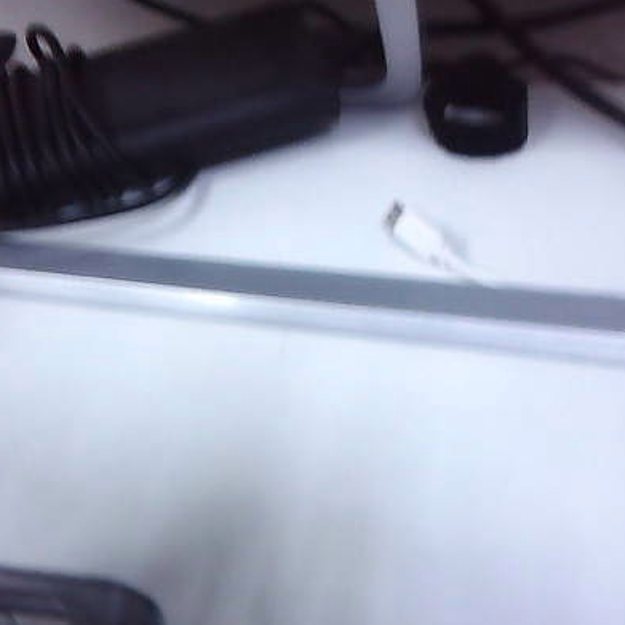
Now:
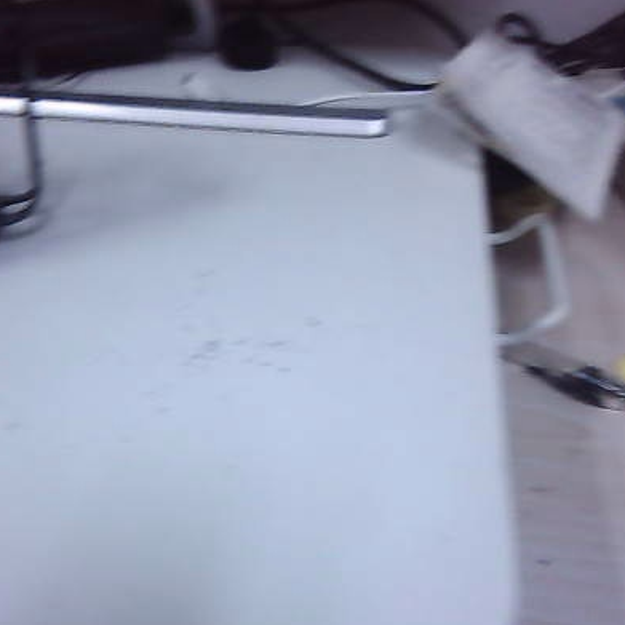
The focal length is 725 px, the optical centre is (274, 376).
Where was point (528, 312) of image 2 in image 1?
out of view
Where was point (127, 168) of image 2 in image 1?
[338, 486]
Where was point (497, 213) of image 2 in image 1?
out of view
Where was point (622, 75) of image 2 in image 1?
out of view
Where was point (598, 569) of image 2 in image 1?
out of view
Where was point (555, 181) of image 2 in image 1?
out of view
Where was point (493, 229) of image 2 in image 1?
out of view
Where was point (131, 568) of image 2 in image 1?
out of view
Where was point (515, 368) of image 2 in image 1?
out of view
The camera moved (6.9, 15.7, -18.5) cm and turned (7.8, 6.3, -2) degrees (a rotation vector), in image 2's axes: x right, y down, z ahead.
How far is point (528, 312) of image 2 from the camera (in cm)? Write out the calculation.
Same point in image 1: out of view, so can't triangulate
Depth by eye ≈ 35.4 cm
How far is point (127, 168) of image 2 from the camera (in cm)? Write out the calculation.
Same point in image 1: (338, 486)
Lens distortion: small
With the camera's turn undone = (338, 486) rotated by (-7.8, -6.3, 2) degrees = (253, 590)
Disparity in y = 590 - 168 = 422 px
Pixels from centre = 590 - 376 = 214 px
Depth = (focal length × move down - pixels from centre × move ahead) / disparity = (725 × 15.7 - 214 × (-18.5)) / 422 = (11382.5 - (-3959)) / 422 = 15341.5 / 422 = 36.4 cm
